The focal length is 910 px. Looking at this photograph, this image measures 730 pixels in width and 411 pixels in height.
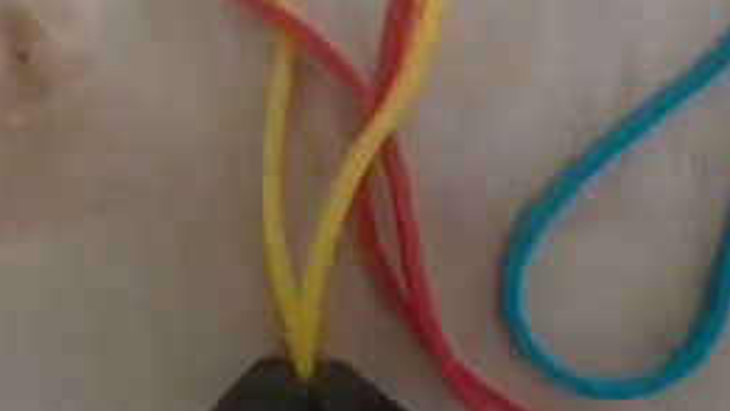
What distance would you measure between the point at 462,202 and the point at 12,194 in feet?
0.170

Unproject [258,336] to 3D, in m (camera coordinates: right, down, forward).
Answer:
(-0.013, 0.015, 0.105)

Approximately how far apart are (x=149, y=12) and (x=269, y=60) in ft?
0.047

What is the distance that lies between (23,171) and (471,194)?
51 mm

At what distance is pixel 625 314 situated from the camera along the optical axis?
11.2cm

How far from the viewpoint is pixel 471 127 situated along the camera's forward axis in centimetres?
10.7

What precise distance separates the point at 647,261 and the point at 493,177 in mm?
21

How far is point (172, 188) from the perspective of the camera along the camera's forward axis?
0.102 meters

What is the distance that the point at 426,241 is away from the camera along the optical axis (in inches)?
4.22

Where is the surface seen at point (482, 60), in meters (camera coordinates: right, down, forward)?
(0.013, -0.016, 0.106)

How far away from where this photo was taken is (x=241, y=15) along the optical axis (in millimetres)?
101

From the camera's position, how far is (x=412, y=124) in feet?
0.346

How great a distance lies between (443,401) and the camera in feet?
0.360

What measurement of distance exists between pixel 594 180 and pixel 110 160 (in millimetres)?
56

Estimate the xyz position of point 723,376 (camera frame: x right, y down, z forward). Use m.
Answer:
(0.042, 0.020, 0.115)

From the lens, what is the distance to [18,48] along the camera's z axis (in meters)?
0.098

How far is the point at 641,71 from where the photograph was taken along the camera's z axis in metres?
0.109

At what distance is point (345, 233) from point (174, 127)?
0.076 feet
